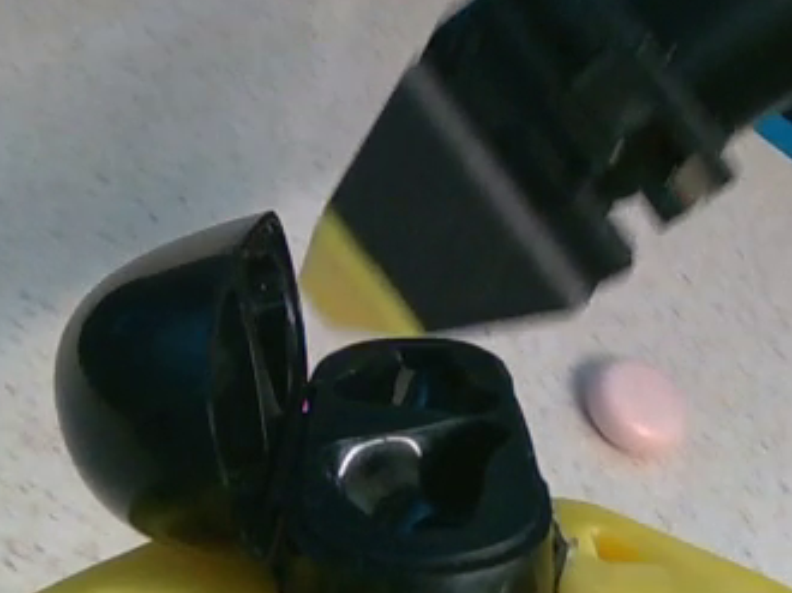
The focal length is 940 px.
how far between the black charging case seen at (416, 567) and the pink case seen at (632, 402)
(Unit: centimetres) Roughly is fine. Straight line: 38 centimetres.
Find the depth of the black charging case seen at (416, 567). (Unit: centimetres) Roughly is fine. Looks like 7 centimetres.
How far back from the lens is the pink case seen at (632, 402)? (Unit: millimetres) I'd say 432 millimetres.
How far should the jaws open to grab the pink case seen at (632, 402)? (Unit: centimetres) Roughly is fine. It's about 5 centimetres across.
